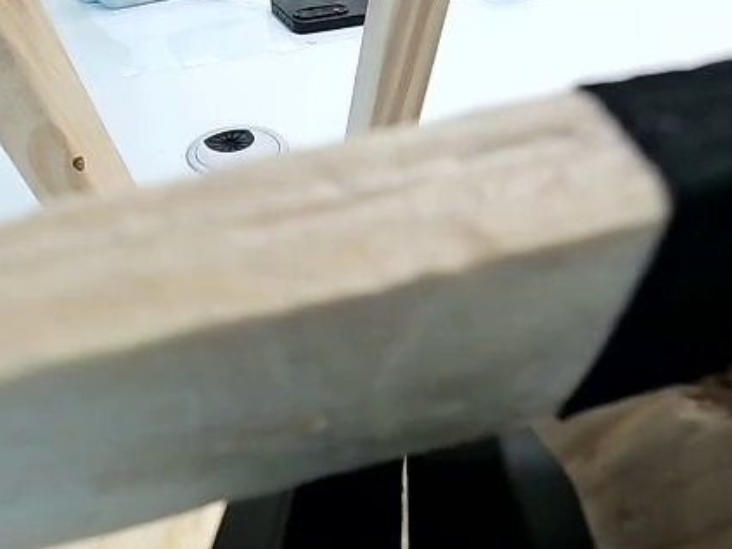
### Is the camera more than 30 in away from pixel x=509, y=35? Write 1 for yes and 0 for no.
0

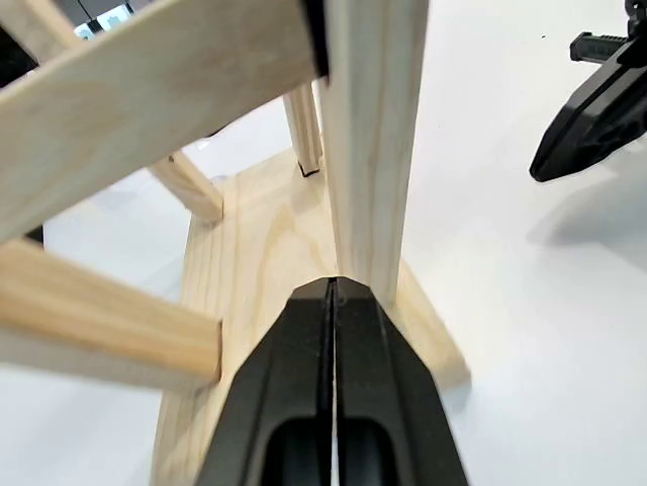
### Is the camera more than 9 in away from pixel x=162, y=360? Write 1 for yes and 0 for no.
0

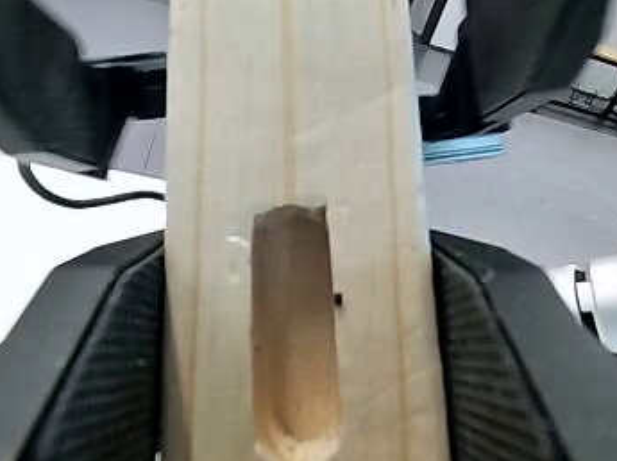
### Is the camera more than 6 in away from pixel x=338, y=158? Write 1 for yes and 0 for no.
0

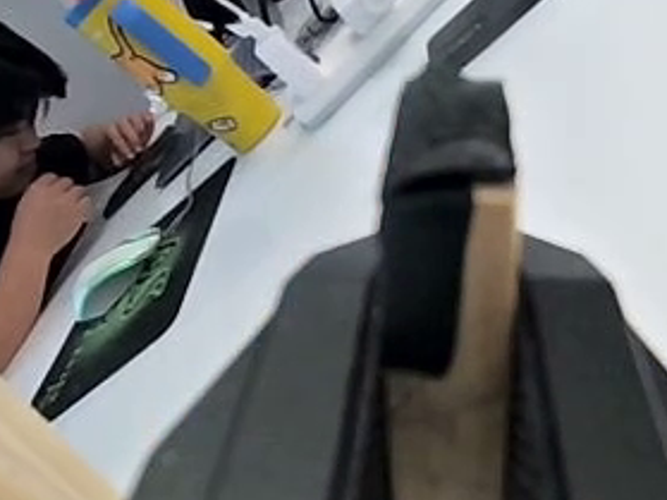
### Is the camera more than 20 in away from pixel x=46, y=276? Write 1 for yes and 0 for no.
1

